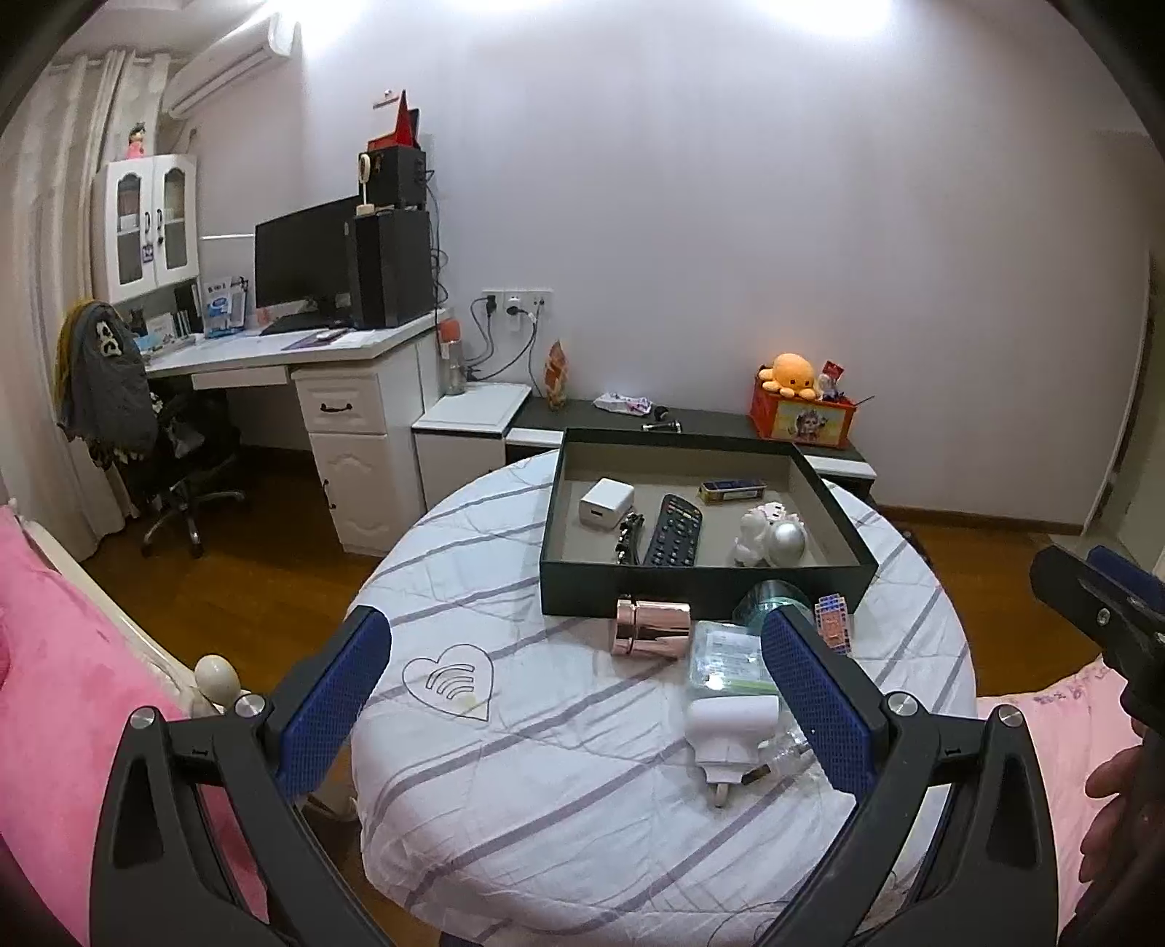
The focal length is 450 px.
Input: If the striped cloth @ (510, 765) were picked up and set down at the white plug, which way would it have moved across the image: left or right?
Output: Right.
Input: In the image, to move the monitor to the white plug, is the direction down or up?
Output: Down.
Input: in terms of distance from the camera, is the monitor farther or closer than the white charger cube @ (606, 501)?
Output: Farther.
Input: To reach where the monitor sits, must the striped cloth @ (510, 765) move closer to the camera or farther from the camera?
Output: Farther.
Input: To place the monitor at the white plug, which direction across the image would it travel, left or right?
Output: Right.
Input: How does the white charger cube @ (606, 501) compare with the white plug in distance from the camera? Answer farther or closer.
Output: Farther.
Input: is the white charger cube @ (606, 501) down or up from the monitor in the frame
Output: Down.
